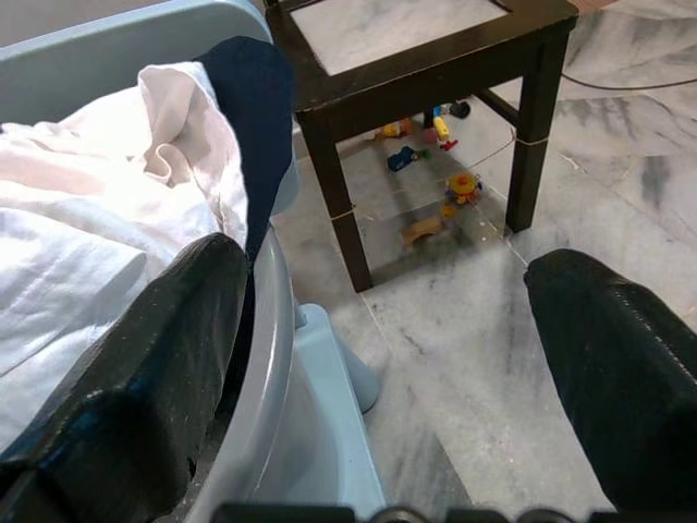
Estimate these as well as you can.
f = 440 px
shallower of point (x=272, y=408) and the dark navy cloth at pixel (x=245, y=121) = point (x=272, y=408)
point (x=511, y=426) range from camera (meters) = 0.69
range delta point (x=500, y=398) minus point (x=147, y=227) (meters) = 0.54
point (x=427, y=185) depth estimate (meters) = 1.01
distance from the dark navy cloth at pixel (x=245, y=121) to point (x=272, y=408) (meters) = 0.14
